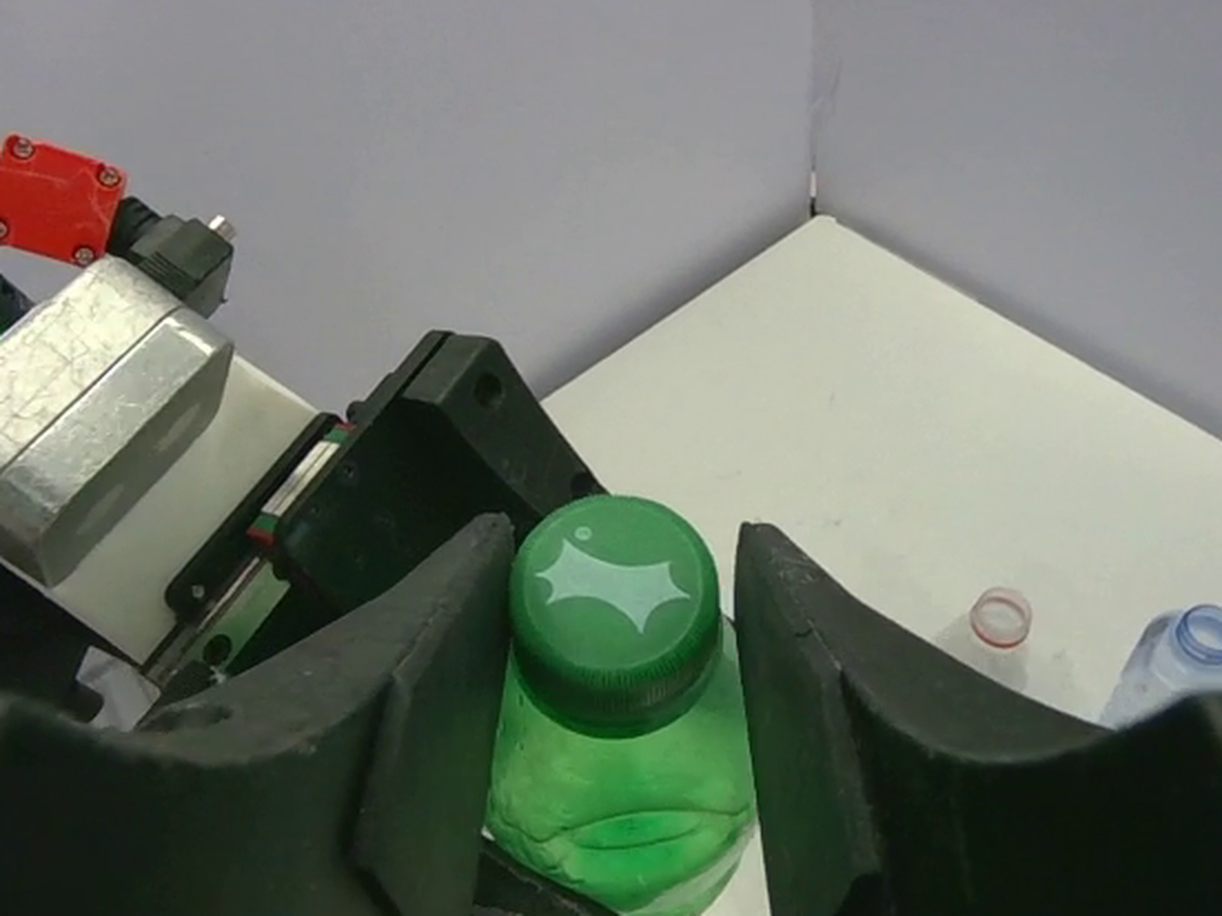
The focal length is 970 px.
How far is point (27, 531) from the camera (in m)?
0.141
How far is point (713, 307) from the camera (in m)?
0.961
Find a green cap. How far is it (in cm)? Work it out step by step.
Pixel: (611, 577)
Edges: (607, 494), (624, 733)
Span in the image = sqrt((624 - 607)**2 + (733 - 494)**2) = 240 px
Real span ~ 3.4 cm
Distance from the camera = focal length * real span / span in the image = 970 * 3.4 / 240 = 13.7 cm
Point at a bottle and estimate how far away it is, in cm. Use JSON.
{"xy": [1192, 650], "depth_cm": 50.6}
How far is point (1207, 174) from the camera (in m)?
0.673
